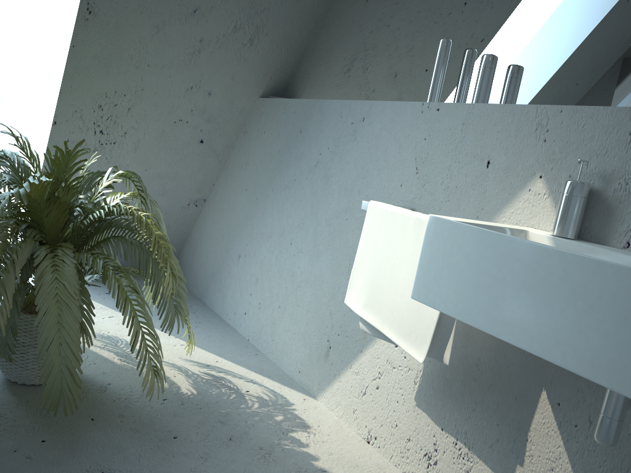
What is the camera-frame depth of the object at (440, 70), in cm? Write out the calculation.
Opposite edges: (446, 38), (433, 102)
Physical span across the view ≈ 22.5 cm
Span in the image = √((446 - 433)² + (102 - 38)²) = 65 px
Focal length ≈ 550 px
Distance from the camera = focal length · physical span / span in the image = 550 · 22.5 / 65 = 190.4 cm
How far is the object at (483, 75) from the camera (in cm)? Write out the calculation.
Opposite edges: (490, 54), (479, 103)
Physical span across the view ≈ 16.0 cm
Span in the image = √((490 - 479)² + (103 - 54)²) = 50 px
Distance from the camera = focal length · physical span / span in the image = 550 · 16.0 / 50 = 176.0 cm
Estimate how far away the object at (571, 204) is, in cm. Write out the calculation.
Opposite edges: (584, 159), (564, 237)
Physical span across the view ≈ 19.9 cm
Span in the image = √((584 - 564)² + (237 - 159)²) = 81 px
Distance from the camera = focal length · physical span / span in the image = 550 · 19.9 / 81 = 135.1 cm
